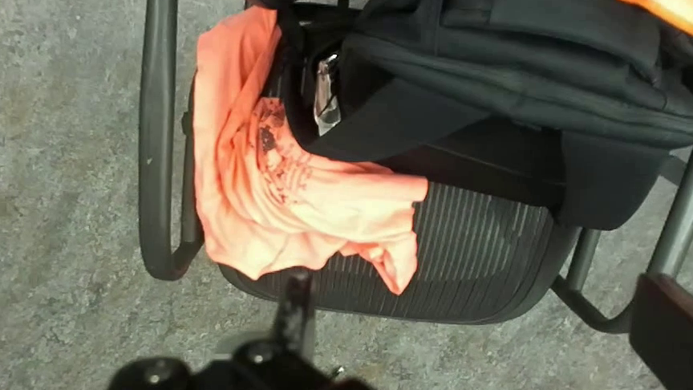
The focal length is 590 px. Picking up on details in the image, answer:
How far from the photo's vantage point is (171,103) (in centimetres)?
57.3

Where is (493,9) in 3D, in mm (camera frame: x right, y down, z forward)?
(88, -110, 354)

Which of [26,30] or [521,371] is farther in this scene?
[521,371]

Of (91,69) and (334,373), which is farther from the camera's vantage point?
(334,373)

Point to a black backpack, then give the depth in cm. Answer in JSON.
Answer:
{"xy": [522, 68], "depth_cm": 38.3}

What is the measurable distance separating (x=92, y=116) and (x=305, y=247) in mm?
714

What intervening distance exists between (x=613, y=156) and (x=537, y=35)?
0.120m

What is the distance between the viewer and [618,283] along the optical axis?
54.34 inches

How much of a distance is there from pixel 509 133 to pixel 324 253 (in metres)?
0.358

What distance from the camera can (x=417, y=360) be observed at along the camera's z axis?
1.464 m

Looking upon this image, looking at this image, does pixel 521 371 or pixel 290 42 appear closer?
pixel 290 42

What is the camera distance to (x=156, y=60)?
0.553 m

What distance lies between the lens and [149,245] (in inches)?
24.68

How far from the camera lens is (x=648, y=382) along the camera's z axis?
1.463m

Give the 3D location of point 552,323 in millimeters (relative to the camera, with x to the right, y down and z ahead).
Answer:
(504, 316, 1421)

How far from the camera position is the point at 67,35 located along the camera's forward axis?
1.239 m

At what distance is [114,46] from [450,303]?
0.872 metres

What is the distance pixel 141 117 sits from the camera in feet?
1.877
